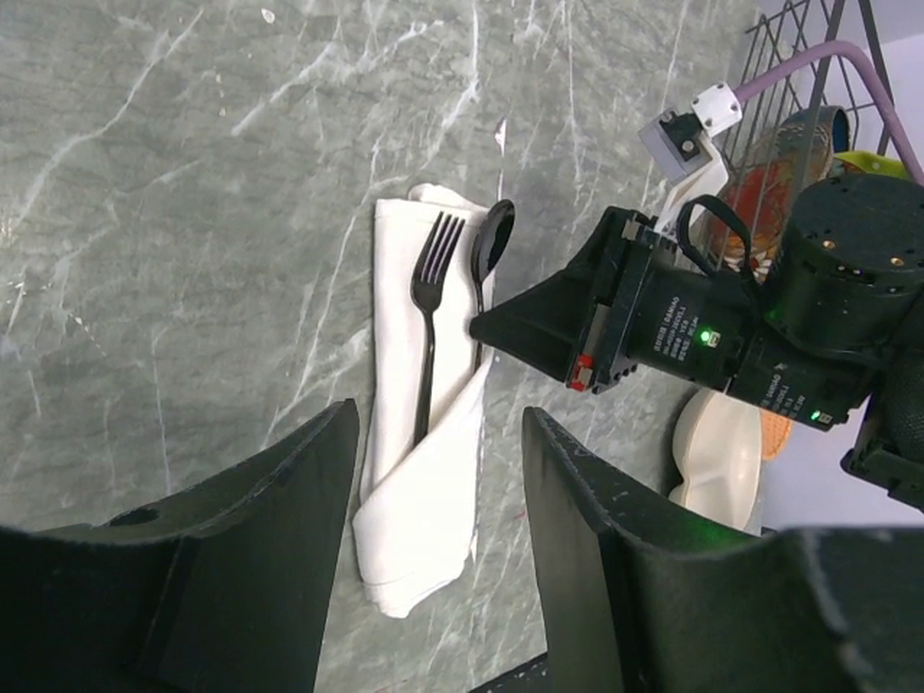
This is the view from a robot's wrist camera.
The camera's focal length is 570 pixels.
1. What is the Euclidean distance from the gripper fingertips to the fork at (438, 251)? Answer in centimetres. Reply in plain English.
The Euclidean distance from the gripper fingertips to the fork at (438, 251) is 22.0 cm.
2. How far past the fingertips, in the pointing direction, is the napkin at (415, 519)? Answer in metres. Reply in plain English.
The approach-axis offset between the TCP and the napkin at (415, 519) is 0.059 m.
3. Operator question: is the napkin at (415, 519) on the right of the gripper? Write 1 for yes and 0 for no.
0
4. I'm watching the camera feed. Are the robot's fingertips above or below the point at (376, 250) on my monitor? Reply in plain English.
The robot's fingertips appear below the point at (376, 250) in the shot.
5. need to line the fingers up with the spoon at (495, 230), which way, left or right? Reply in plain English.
To grasp the spoon at (495, 230), the jaws have to slide right.
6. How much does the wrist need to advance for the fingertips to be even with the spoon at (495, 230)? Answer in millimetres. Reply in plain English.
The forward offset of the spoon at (495, 230) from the gripper's fingertips along the tool axis is 212 mm.
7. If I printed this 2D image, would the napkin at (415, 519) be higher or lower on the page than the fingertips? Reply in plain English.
The napkin at (415, 519) is lower in the 2D image.
